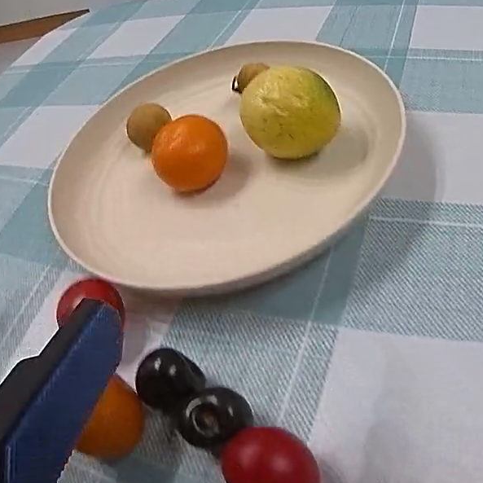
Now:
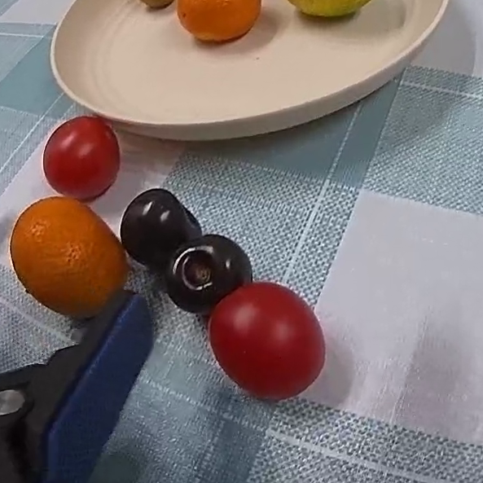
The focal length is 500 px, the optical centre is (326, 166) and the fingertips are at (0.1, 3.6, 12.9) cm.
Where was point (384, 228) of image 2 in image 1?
[362, 362]
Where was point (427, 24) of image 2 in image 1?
[388, 158]
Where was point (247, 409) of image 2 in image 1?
out of view
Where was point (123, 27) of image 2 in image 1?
[110, 179]
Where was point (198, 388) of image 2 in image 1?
out of view
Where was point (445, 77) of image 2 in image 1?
[408, 207]
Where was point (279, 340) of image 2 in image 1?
[280, 469]
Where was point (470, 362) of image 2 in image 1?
[446, 469]
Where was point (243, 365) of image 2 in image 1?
out of view
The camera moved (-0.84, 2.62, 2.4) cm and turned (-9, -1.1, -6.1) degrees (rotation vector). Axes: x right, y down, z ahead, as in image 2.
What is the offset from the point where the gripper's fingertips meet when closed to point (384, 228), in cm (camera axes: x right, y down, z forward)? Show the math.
Same point in image 1: (362, 362)
Lens distortion: too large to triangulate
Depth ≈ 16.7 cm
Right of the camera = (x − centre x) × depth ÷ focal length = (384 − 326) × 16.7 ÷ 500 = 1.9 cm
Down from the camera = (y − centre y) × depth ÷ focal length = (228 − 166) × 16.7 ÷ 500 = 2.1 cm
Offset = (right, down, depth) − fingertips = (1.9, 2.1, 16.7) − (0.1, 3.6, 12.9) = (1.8, -1.5, 3.8) cm
If I closed now, would that point be between the fingertips? no
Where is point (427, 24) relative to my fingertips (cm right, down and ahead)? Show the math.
Same point in image 1: (388, 158)
Lens distortion: too large to triangulate
Depth ≈ 22.0 cm
Right of the camera ≈ 4.6 cm
Down from the camera ≈ -6.6 cm
Offset = (right, down, depth) − fingertips = (4.6, -6.6, 22.0) − (0.1, 3.6, 12.9) = (4.5, -10.2, 9.1) cm
If I closed now, would that point be between the fingertips? no
